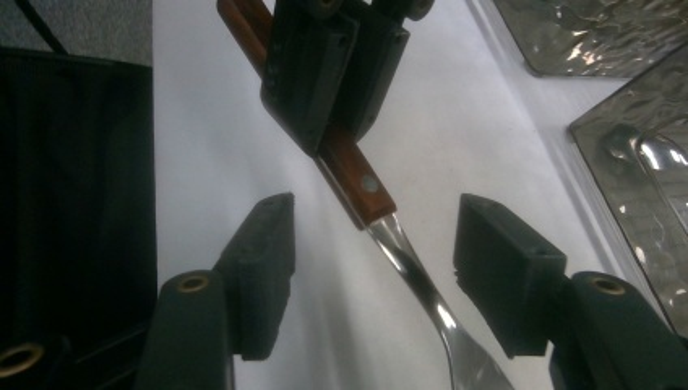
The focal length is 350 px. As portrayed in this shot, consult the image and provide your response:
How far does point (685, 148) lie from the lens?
6.95 inches

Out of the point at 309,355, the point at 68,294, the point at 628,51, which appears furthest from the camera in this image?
the point at 628,51

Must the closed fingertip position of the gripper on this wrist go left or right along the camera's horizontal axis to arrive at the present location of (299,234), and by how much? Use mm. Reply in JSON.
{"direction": "left", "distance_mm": 28}

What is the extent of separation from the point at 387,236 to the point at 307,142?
0.036 meters

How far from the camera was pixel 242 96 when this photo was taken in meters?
0.171

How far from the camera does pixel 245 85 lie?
0.174 m

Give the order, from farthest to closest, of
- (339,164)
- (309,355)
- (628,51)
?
1. (628,51)
2. (309,355)
3. (339,164)

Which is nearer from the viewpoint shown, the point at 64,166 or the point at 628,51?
the point at 64,166

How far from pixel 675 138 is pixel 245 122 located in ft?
0.711

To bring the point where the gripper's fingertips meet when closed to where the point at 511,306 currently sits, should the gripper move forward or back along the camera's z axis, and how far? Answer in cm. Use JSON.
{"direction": "back", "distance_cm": 3.9}

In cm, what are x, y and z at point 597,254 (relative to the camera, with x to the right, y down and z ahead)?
(14.4, 3.4, 19.8)

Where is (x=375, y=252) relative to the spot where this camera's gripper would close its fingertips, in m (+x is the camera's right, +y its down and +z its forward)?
(0.005, 0.019, 0.045)

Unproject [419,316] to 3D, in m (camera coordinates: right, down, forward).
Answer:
(0.033, 0.052, 0.151)

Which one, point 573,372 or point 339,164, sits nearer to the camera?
point 573,372

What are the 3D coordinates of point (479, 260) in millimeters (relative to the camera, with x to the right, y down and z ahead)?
(33, 16, 85)

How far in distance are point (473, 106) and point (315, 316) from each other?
0.159 m

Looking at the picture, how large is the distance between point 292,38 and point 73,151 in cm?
16.5

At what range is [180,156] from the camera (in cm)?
14.9

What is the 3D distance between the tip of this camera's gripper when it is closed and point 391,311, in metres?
0.057

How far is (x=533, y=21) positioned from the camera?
0.243 meters

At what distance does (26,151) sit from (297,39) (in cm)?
17.6

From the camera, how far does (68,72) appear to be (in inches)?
8.57

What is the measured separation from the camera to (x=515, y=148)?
8.43 inches

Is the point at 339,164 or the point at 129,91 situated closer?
the point at 339,164

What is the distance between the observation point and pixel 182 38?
0.175 m

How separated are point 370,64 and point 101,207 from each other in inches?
6.30

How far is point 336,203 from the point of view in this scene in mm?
162
